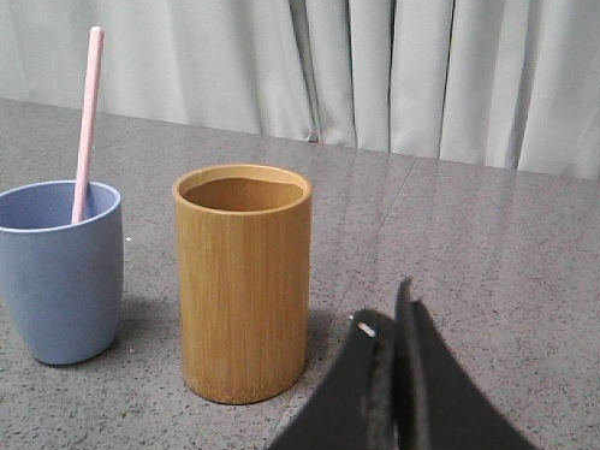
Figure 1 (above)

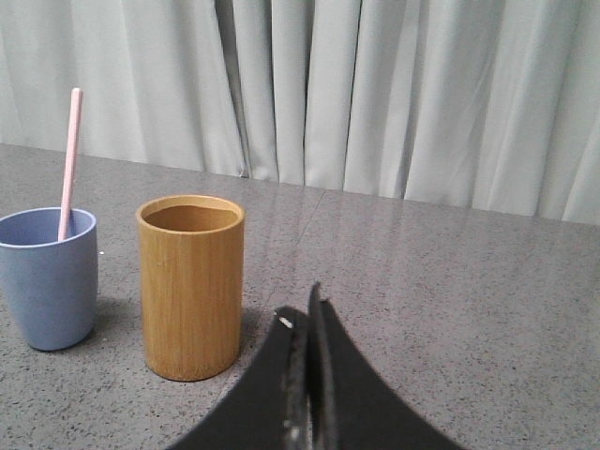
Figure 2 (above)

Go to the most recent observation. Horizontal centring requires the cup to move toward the right.
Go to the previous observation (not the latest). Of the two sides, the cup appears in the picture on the left.
